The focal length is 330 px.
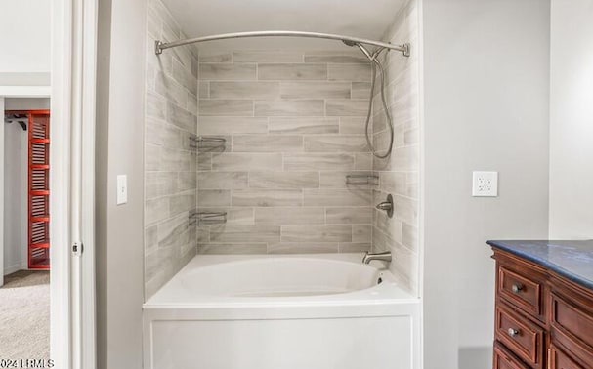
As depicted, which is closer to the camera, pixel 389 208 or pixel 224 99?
pixel 389 208

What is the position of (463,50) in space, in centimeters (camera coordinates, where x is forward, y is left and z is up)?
(177, -89, 72)

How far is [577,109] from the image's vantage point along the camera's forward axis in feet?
5.37

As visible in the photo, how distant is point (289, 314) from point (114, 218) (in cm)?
96

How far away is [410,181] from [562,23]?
3.64 feet

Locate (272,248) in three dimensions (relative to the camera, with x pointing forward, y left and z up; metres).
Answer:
(2.76, 0.20, -0.53)

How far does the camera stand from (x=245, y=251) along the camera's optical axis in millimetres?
2763

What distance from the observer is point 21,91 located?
143 centimetres

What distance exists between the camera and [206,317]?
1.71 metres

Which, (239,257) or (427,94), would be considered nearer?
(427,94)

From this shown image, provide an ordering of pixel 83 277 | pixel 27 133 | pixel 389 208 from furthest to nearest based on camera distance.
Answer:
pixel 389 208, pixel 27 133, pixel 83 277

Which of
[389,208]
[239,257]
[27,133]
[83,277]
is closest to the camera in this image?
[83,277]

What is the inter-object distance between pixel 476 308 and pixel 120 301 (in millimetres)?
1772

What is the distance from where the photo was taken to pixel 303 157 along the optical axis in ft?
8.98

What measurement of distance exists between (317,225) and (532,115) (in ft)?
5.36

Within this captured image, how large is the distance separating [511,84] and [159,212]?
2.08 metres

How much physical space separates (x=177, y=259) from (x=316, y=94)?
165cm

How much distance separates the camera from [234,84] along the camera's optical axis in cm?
272

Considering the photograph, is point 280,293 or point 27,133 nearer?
point 27,133

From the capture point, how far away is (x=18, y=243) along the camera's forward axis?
1.69 meters

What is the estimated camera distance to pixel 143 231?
1717mm

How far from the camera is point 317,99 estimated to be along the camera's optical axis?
2729 millimetres

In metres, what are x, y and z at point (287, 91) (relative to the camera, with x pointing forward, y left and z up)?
(2.72, 0.07, 0.76)
